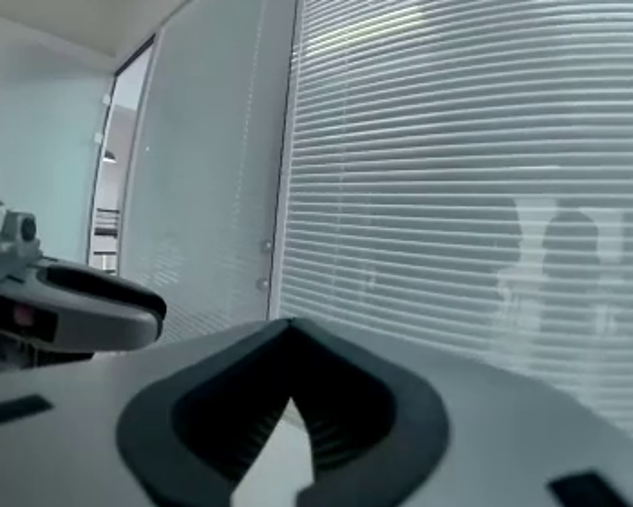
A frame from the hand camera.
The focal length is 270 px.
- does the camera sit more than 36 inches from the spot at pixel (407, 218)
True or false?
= false
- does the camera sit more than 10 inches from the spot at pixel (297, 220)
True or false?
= true
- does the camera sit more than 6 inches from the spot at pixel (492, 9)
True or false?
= true
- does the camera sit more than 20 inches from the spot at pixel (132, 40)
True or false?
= true
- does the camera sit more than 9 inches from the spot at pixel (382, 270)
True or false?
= true
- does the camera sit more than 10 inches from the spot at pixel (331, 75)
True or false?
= true
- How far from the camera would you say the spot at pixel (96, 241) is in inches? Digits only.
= 75
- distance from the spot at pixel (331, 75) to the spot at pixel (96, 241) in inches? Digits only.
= 91
